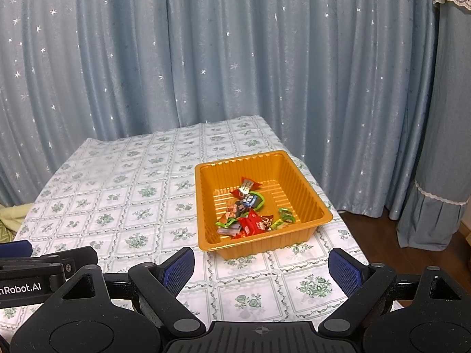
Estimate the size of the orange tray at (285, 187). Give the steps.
True size ~ 21.4 cm
Edge pixels: (197, 214), (316, 193)
Size in pixels = sqrt((316 - 197)**2 + (214 - 193)**2) = 121 px
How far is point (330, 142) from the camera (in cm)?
114.7
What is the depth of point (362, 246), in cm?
139.8
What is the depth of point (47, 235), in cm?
47.0
